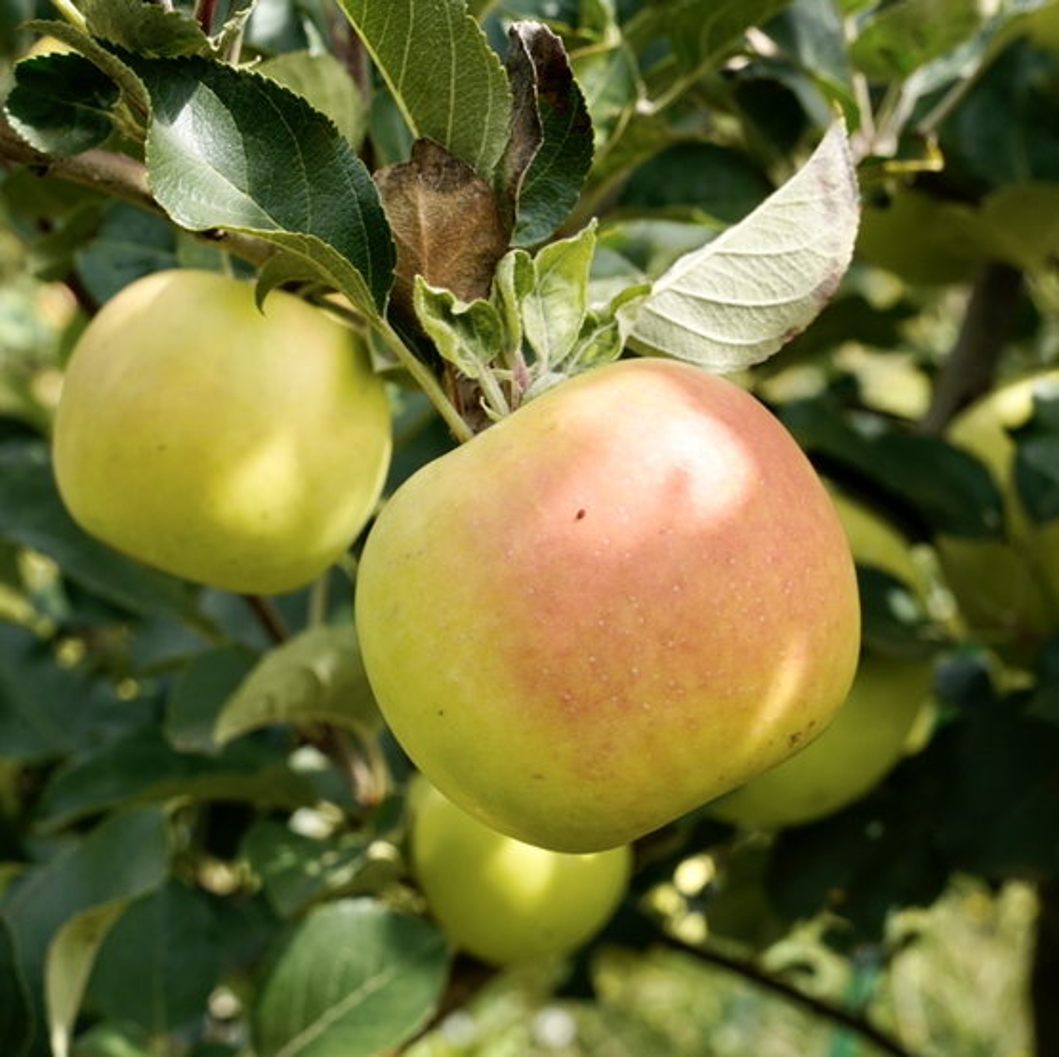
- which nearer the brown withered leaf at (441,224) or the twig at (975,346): the brown withered leaf
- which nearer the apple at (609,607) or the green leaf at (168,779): the apple
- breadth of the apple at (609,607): 7.4 centimetres
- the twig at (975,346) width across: 1.3 centimetres
